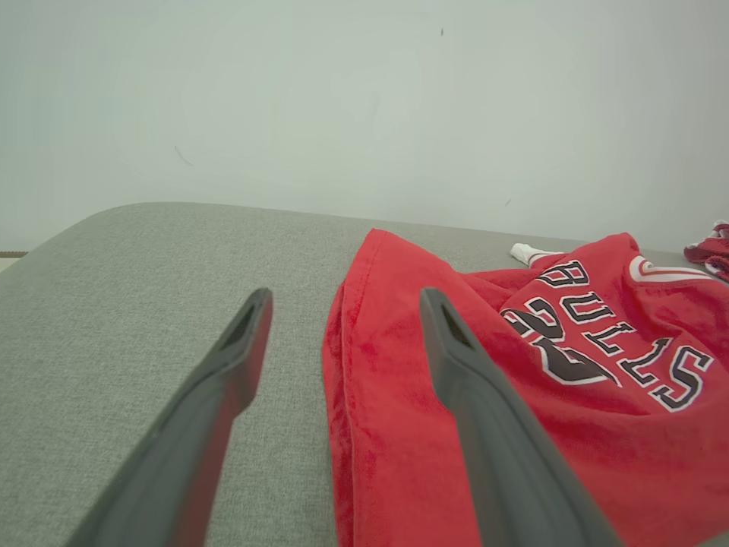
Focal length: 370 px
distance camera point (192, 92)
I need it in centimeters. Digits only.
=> 53.3
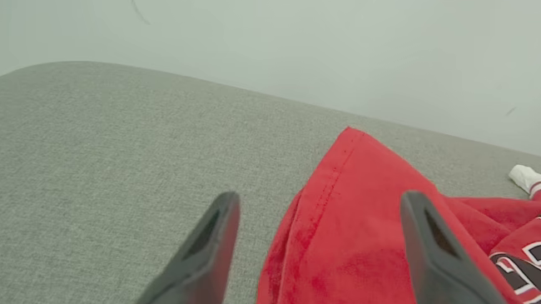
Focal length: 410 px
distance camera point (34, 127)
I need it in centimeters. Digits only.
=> 31.0
